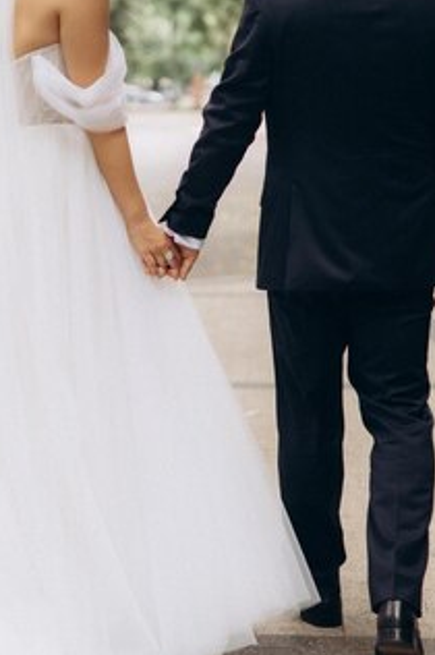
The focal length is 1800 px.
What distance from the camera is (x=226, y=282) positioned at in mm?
13592

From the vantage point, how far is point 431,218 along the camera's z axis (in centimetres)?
457

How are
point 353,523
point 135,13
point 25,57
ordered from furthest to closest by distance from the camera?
point 135,13, point 353,523, point 25,57

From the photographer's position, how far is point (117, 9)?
223ft

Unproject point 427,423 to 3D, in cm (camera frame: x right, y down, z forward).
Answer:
(54, 25, 468)

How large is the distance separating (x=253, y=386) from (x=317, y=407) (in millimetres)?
4292

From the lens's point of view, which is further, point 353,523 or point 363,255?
point 353,523

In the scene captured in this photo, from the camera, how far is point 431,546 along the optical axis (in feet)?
19.6

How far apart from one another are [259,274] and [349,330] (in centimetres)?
29

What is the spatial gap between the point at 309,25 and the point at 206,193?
0.49 meters

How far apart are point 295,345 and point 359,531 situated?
165cm

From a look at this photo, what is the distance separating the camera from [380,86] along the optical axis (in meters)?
4.47

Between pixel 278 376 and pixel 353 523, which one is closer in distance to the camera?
pixel 278 376

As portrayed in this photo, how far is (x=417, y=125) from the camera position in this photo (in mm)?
4526

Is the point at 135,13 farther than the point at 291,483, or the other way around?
the point at 135,13

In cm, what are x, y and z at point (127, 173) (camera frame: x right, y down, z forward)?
(-23, -39, 453)

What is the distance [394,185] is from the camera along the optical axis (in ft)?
14.8

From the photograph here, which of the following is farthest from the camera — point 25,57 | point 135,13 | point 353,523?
point 135,13

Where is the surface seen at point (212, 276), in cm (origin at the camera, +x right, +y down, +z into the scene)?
(-4, -40, 1413)

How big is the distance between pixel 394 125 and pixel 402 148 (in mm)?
63

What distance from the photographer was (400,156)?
14.8ft

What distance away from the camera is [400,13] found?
14.6 ft

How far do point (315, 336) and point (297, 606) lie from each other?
694mm
